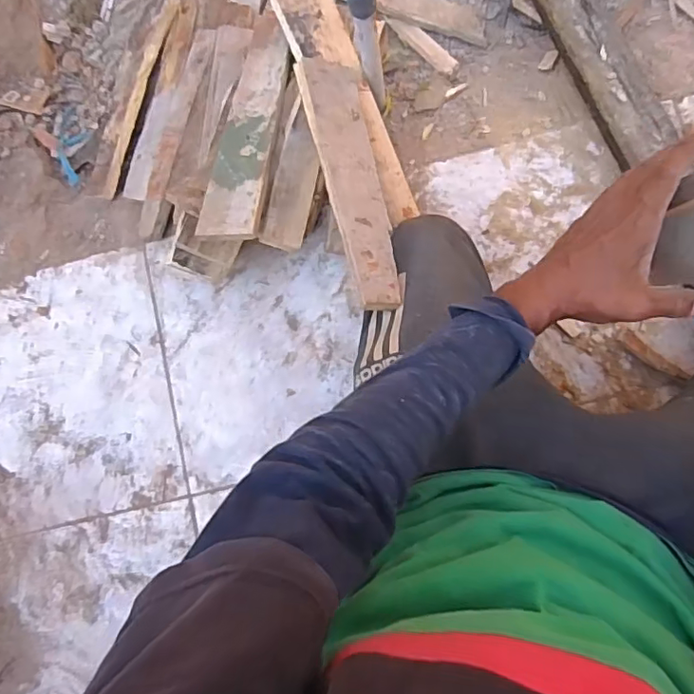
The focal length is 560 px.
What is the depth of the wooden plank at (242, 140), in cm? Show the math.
Edges: (272, 14), (215, 238)
Physical size ≈ 30.3 cm
Size in the image = √((272 − 215)² + (238 − 14)²) = 231 px
Depth = focal length × physical size / size in the image = 560 × 30.3 / 231 = 73.5 cm
